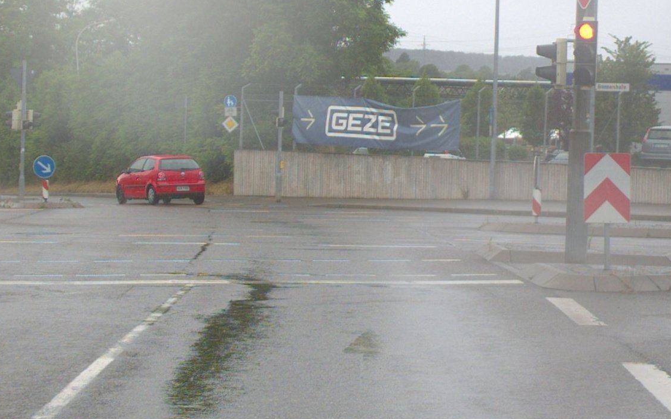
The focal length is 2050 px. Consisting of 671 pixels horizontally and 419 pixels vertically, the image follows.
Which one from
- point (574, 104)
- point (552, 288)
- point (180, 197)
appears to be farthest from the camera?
point (180, 197)

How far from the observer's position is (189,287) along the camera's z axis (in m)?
21.2

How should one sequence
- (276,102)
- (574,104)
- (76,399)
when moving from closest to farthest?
(76,399) < (574,104) < (276,102)

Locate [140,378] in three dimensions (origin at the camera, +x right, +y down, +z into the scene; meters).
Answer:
(-1.24, 1.06, 13.04)

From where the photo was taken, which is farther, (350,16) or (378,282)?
(350,16)

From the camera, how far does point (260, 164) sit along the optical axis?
217 feet

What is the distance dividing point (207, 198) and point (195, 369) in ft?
151

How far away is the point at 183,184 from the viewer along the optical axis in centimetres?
5896

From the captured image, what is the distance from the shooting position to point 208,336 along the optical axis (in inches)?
635

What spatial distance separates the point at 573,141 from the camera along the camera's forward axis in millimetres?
21940

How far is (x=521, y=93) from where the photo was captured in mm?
22018

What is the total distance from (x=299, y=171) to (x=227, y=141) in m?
10.8

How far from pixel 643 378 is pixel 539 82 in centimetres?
879

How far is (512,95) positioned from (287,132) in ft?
140

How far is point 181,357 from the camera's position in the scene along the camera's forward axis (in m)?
14.6

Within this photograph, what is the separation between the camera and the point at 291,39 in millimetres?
67434

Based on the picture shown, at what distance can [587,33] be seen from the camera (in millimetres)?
21855

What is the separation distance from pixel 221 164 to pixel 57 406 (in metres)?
61.0

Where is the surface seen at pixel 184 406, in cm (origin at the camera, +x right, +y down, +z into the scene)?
(-87, 112, 1177)

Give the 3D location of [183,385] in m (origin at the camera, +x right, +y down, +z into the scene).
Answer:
(-0.93, 1.08, 12.65)

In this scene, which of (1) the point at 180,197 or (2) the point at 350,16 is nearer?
(1) the point at 180,197

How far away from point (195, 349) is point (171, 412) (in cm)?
352

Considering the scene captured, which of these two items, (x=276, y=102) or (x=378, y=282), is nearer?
(x=378, y=282)
